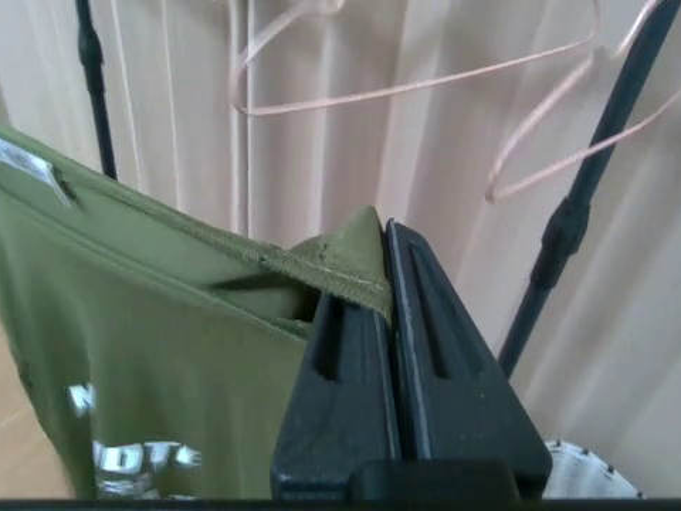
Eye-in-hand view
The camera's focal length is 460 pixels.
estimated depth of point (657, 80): 21.9 inches
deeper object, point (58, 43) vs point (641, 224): Point (58, 43)
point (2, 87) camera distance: 48.6 inches
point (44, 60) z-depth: 43.3 inches
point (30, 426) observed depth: 41.0 inches
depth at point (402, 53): 26.9 inches
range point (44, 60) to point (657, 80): 48.9 inches
